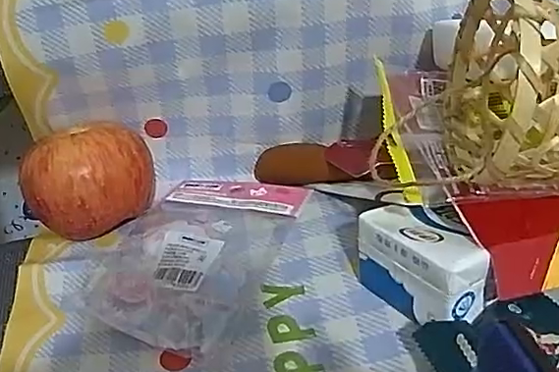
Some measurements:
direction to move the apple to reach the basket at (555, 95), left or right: right
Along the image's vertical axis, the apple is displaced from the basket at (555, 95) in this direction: down.
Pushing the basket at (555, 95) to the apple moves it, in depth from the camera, farther
